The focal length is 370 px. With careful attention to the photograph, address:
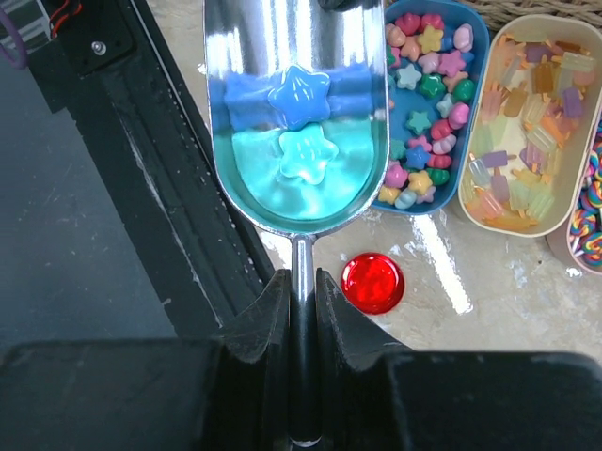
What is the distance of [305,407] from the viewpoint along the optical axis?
0.095 meters

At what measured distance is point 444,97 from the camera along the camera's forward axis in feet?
1.155

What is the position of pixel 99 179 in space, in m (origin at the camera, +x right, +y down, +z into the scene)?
(-0.225, -0.055, 0.394)

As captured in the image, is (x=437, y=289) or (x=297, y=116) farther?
(x=437, y=289)

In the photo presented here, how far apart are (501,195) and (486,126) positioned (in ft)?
0.225

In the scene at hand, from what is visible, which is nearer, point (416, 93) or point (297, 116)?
point (297, 116)

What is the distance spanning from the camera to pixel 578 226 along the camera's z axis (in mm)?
339

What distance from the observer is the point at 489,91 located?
347mm

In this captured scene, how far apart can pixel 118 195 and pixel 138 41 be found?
0.532ft

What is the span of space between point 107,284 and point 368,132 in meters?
0.381

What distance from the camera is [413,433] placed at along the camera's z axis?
0.032 m

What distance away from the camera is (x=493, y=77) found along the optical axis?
34.2 centimetres

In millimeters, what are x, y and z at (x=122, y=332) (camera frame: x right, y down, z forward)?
(-205, 111, 406)

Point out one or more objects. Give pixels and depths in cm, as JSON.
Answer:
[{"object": "blue tray", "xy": [477, 56], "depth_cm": 33.2}, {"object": "table", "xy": [489, 292], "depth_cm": 37.8}, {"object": "shiny scoop", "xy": [227, 38], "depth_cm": 11.6}, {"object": "cream tray", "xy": [513, 232], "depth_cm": 32.9}]

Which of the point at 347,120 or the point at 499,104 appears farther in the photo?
the point at 499,104

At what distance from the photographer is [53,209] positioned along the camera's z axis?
1.316ft

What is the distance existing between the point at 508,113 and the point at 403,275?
0.616 feet

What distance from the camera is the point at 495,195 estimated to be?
1.169ft
